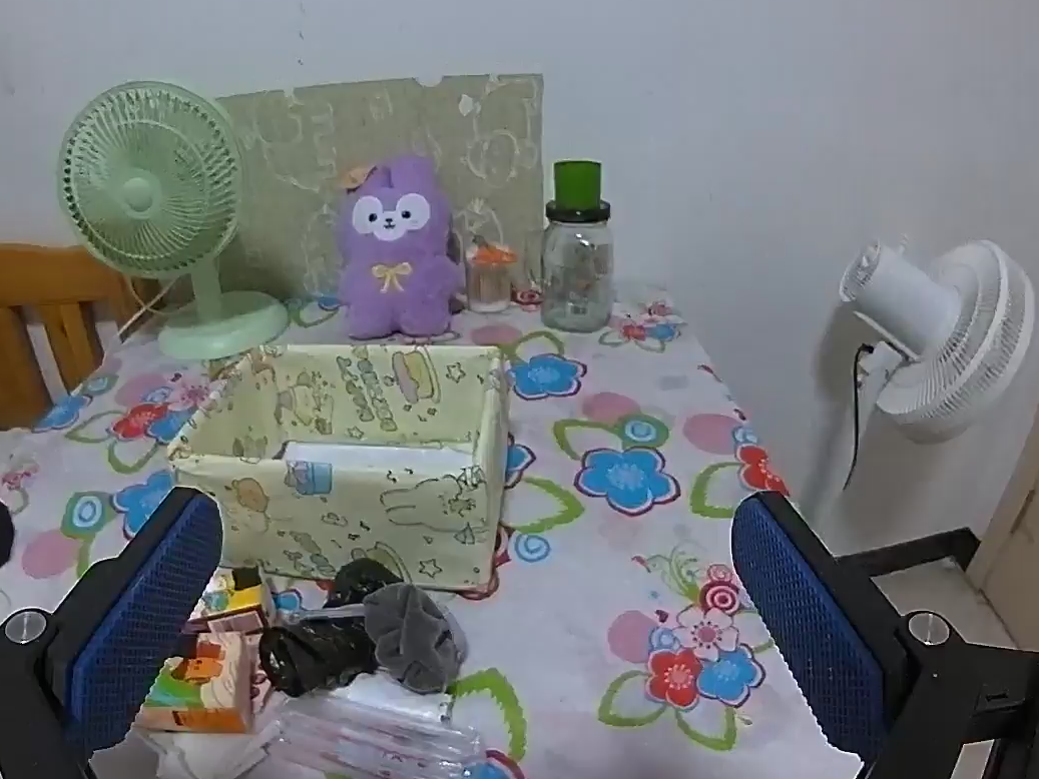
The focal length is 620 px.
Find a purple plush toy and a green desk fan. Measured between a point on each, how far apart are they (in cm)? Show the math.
Purple plush toy: pixel (399, 276), depth ≈ 68.5 cm
Green desk fan: pixel (148, 176), depth ≈ 54.1 cm
Gap in the image plane ≈ 25.7 cm
Depth gap = 68.5 − 54.1 = 14.4 cm
Total distance = √(gap in the image plane² + depth gap²) = √(25.7² + 14.4²) = 29.5 cm
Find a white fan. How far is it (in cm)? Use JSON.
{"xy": [950, 321], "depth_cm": 61.7}
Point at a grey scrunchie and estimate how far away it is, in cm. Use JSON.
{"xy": [421, 647], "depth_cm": 27.3}
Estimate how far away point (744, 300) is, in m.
0.832
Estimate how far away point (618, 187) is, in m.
0.776
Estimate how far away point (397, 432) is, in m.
0.478
